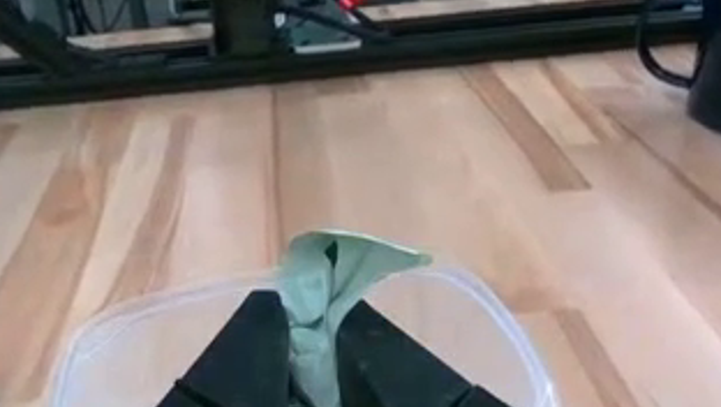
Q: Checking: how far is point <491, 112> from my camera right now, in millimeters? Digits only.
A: 503
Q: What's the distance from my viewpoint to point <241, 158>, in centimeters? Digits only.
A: 46
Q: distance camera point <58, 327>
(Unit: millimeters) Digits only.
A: 318
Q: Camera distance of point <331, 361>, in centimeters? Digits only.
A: 9
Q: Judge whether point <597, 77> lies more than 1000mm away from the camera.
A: no
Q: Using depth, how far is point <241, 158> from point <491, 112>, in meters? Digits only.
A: 0.16
